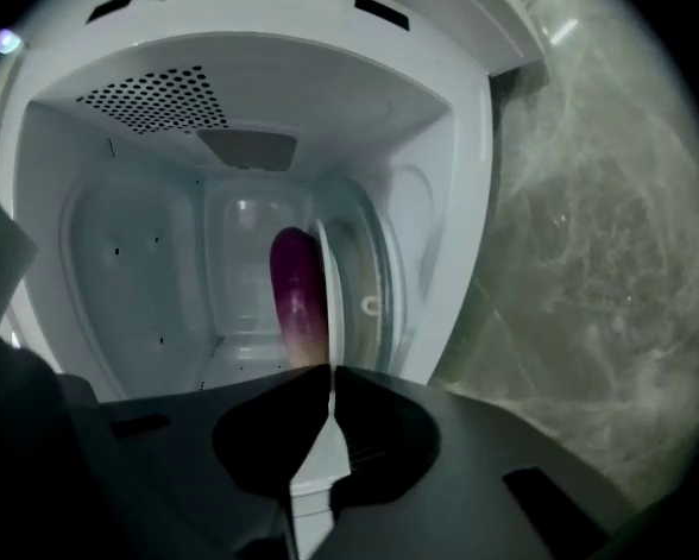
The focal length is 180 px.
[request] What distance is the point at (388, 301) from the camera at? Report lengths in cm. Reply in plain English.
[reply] I'd say 9.5 cm.
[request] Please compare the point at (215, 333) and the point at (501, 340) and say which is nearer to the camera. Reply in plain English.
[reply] It's the point at (501, 340).
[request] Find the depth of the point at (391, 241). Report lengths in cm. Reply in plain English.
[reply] Estimated at 9.3 cm.
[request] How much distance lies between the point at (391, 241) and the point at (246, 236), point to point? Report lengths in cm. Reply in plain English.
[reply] Around 22.7 cm, point to point.
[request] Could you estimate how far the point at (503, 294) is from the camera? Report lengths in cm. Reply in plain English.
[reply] Maybe 7.6 cm.
